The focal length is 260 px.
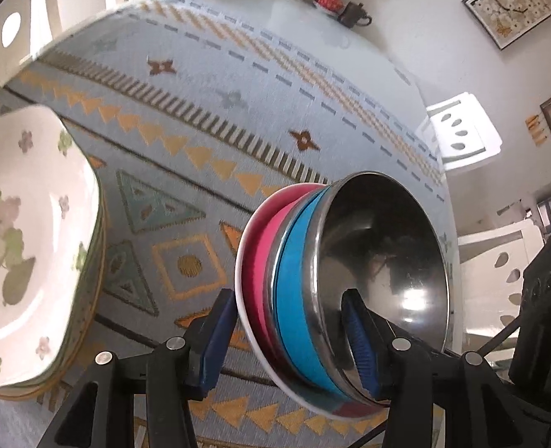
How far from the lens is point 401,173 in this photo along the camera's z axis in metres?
0.379

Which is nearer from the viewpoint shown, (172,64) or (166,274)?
(166,274)

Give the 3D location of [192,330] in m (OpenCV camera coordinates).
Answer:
(-0.031, 0.039, 0.084)

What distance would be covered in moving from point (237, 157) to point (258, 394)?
208 mm

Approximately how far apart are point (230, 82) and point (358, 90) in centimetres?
29.0

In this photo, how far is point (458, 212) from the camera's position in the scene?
53.17 inches

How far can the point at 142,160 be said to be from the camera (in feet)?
0.630

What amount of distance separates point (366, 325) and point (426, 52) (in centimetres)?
109.3

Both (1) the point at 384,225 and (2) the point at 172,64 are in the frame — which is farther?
(2) the point at 172,64

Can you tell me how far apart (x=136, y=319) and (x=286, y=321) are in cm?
11.5

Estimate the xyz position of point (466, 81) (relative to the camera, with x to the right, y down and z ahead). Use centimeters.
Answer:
(79.0, -61.3, 71.8)

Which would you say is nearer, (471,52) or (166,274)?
(166,274)

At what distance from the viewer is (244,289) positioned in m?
0.111

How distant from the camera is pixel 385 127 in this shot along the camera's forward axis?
0.422 metres

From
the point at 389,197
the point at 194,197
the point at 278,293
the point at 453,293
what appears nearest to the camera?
the point at 278,293

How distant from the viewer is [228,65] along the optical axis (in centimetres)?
29.2

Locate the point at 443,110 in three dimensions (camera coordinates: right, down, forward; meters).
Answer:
(0.610, -0.425, 0.718)

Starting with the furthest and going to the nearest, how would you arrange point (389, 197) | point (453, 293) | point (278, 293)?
1. point (453, 293)
2. point (389, 197)
3. point (278, 293)

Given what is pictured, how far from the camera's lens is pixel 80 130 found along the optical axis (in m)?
0.171

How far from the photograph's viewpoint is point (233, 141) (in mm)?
243

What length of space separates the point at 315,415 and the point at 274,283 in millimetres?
156

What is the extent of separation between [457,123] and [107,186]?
36.64 inches

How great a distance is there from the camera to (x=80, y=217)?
113 millimetres
